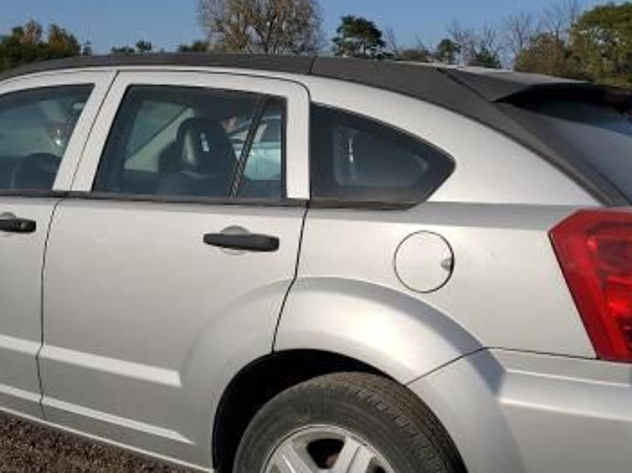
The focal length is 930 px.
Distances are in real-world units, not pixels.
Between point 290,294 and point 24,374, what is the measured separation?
1.30 metres

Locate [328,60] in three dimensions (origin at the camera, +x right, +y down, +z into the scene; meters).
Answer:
(0.04, -0.57, 3.02)

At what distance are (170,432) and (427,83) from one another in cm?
140

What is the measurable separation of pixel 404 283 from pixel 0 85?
7.15 feet

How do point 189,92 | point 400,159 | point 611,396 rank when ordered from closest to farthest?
1. point 611,396
2. point 400,159
3. point 189,92

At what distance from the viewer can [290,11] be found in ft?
192

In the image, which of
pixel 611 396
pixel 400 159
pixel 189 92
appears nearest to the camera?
pixel 611 396

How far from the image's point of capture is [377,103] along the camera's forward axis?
2804 millimetres

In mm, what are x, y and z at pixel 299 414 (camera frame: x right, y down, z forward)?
(-47, 519, 2681)

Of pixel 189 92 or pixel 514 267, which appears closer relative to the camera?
pixel 514 267

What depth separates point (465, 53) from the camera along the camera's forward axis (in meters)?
37.0

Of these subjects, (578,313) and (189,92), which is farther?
(189,92)

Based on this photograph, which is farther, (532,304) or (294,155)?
(294,155)

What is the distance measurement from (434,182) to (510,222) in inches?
10.9

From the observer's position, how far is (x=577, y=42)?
2028 inches

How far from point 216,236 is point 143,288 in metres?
0.35

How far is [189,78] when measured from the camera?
128 inches

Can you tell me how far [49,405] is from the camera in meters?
3.38

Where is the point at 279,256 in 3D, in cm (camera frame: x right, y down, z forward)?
(-11, 6, 276)

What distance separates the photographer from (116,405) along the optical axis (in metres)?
3.17

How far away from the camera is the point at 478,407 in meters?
2.39

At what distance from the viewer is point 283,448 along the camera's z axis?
2.74 metres

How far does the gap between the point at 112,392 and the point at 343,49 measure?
46885 mm
